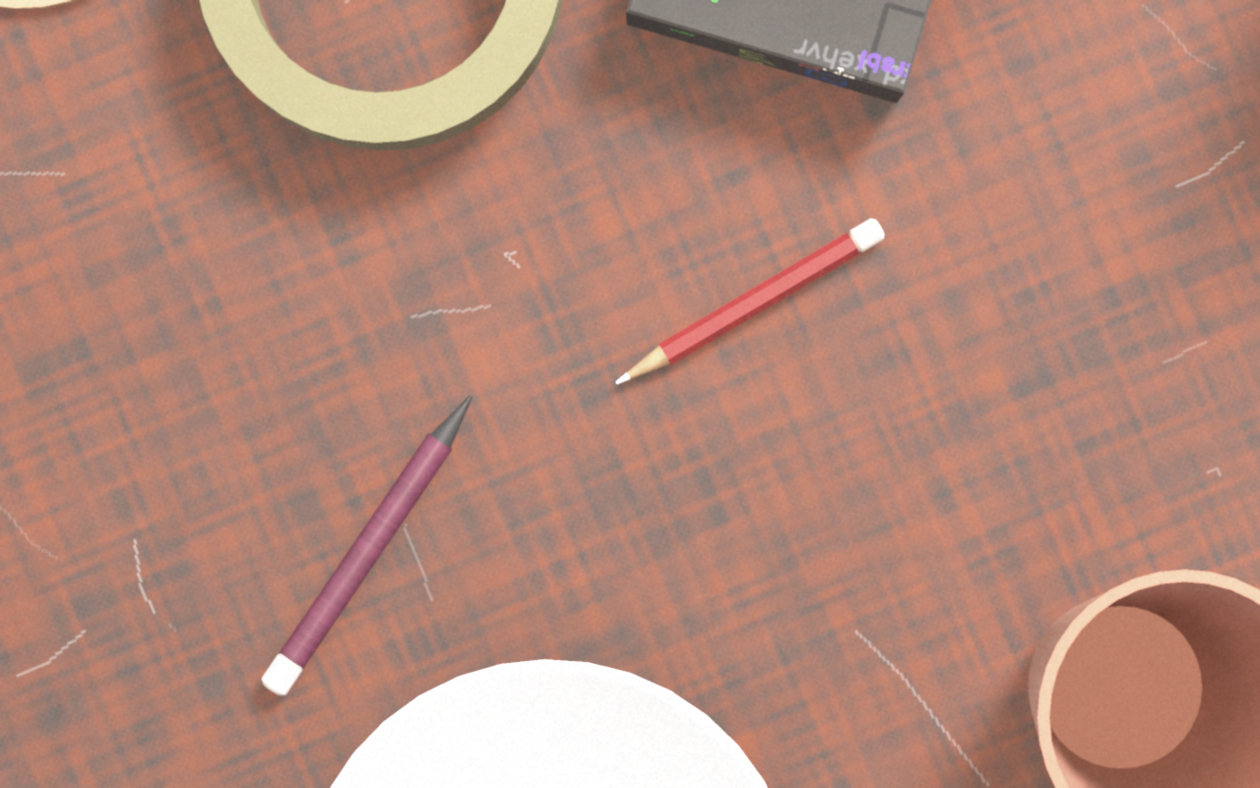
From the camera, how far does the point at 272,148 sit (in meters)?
0.910

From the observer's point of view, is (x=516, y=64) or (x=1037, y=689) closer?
(x=1037, y=689)

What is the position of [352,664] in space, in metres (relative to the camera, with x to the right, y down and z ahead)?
(-0.080, 0.078, 0.907)

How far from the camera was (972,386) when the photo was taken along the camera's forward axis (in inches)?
35.76

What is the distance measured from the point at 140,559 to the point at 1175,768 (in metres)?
0.302

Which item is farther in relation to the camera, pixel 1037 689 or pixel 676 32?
pixel 676 32

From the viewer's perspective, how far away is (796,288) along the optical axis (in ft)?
2.966

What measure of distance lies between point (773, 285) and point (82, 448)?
205mm

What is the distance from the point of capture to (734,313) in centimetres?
90.2

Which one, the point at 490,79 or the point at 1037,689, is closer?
the point at 1037,689

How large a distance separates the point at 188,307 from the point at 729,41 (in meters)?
0.174

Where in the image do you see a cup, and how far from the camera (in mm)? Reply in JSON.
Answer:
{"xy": [1153, 686], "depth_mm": 902}

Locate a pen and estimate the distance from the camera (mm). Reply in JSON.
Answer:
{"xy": [363, 554], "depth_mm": 899}

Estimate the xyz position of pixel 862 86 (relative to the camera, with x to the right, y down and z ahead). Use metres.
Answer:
(0.066, -0.088, 0.894)

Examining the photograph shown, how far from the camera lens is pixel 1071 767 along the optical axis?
861 mm

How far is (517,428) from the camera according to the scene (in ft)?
2.979

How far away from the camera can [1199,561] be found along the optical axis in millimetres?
907

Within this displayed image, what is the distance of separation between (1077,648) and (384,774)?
202 millimetres

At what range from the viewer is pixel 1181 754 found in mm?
893
